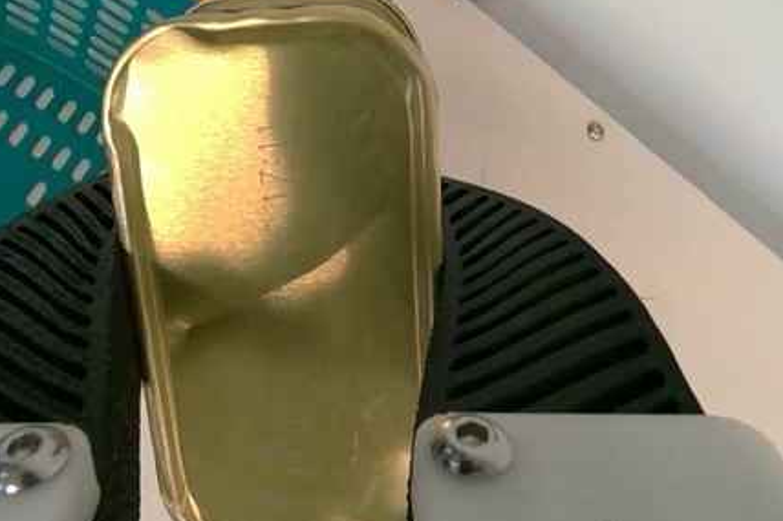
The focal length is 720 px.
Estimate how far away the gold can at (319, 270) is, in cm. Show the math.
Real size ~ 4.6 cm
Endpoints: (133, 284), (440, 261)
Size in the image = sqrt((440 - 133)**2 + (284 - 261)**2) = 308 px
Depth = focal length * real size / size in the image = 720 * 4.6 / 308 = 10.8 cm
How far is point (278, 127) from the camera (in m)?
0.101
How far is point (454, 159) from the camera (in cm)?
45.0
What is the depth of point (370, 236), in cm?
10.5
